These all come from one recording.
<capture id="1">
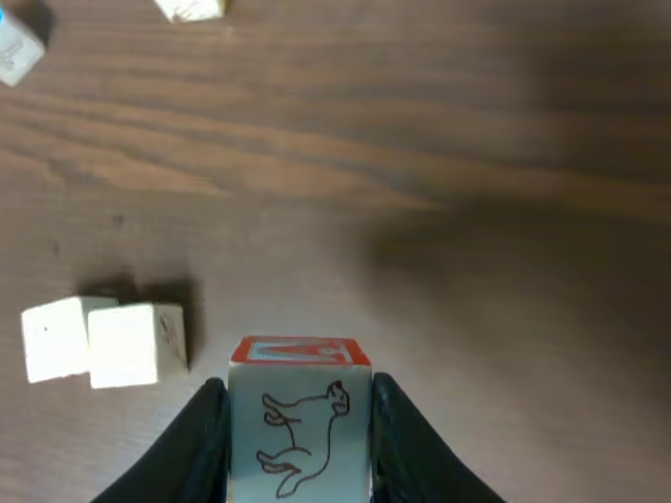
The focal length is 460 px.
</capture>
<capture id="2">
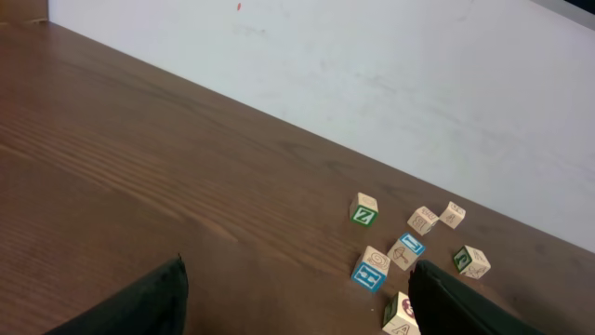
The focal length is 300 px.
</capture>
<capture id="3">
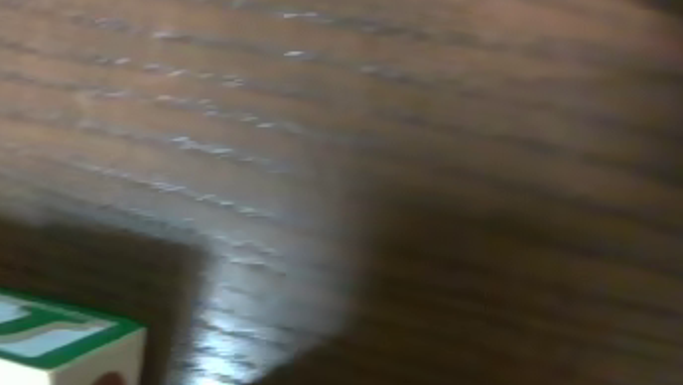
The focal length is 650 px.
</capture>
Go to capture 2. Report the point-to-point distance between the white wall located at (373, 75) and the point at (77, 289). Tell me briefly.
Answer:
Best guess: 51.7 cm.
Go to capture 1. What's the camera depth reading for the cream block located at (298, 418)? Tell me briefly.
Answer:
Close to 8.6 cm.
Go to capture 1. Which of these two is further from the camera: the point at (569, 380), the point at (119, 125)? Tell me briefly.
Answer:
The point at (119, 125), it's more distant.
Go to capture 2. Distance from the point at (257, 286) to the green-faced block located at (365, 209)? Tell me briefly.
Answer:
About 19.1 cm apart.
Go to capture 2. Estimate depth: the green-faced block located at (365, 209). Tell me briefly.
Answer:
It's 41.3 cm away.
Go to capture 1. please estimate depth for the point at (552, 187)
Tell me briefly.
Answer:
I'd say 19.8 cm.
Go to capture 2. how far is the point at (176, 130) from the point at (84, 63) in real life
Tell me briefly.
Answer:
Around 22.4 cm, point to point.
